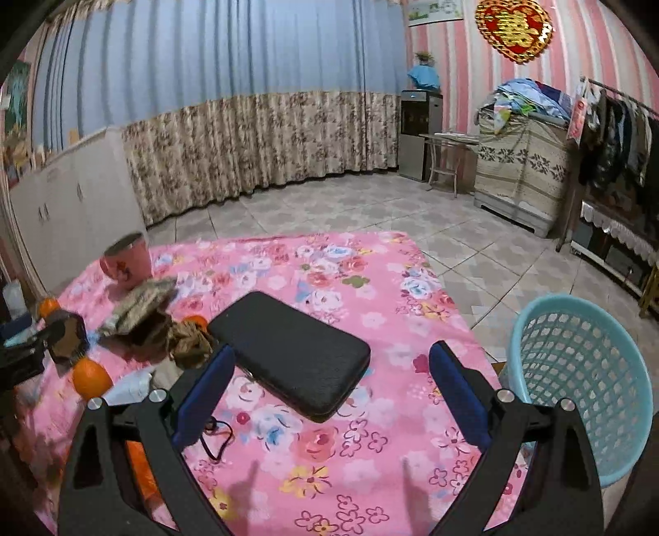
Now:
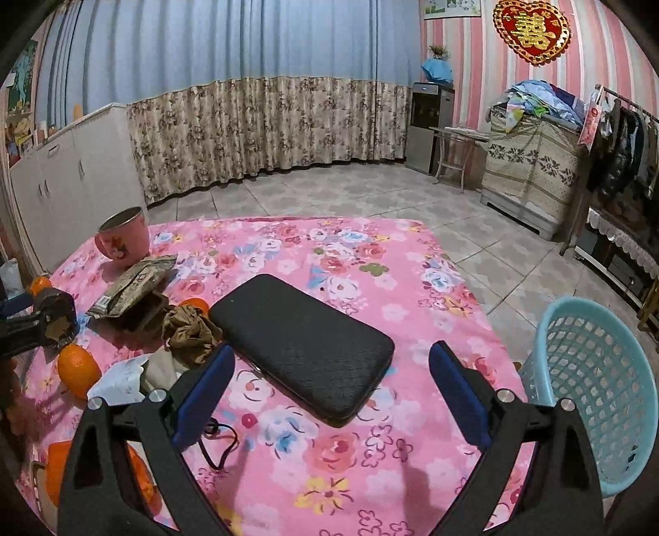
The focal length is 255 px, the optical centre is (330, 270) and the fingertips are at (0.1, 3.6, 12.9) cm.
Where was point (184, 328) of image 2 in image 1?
[186, 340]
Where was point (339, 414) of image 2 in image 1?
[320, 411]
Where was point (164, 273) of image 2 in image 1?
[166, 294]
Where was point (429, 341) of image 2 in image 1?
[406, 344]
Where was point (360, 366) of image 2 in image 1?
[339, 368]
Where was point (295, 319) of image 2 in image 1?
[282, 330]
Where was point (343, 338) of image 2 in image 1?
[324, 344]
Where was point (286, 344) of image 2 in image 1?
[274, 352]
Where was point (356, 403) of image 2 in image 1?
[336, 400]
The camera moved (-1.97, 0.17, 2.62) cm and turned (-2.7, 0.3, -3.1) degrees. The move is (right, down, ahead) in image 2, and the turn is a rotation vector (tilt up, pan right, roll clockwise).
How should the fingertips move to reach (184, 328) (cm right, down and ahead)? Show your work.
Same point in image 1: (186, 340)
Lens distortion: too large to triangulate
Estimated depth ≈ 16.2 cm
Right of the camera ≈ -10.8 cm
Down from the camera ≈ 4.3 cm
From the fingertips = (right, down, depth) − fingertips = (-10.8, 4.3, 16.2) − (0.1, 3.6, 12.9) = (-10.9, 0.7, 3.3) cm
Is that point where the fingertips would close? no
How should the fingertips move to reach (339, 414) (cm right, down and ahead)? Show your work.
Same point in image 1: (320, 411)
Lens distortion: too large to triangulate
Estimated depth ≈ 14.6 cm
Right of the camera ≈ 0.5 cm
Down from the camera ≈ 9.3 cm
From the fingertips = (right, down, depth) − fingertips = (0.5, 9.3, 14.6) − (0.1, 3.6, 12.9) = (0.4, 5.7, 1.7) cm
Is that point where the fingertips would close? no
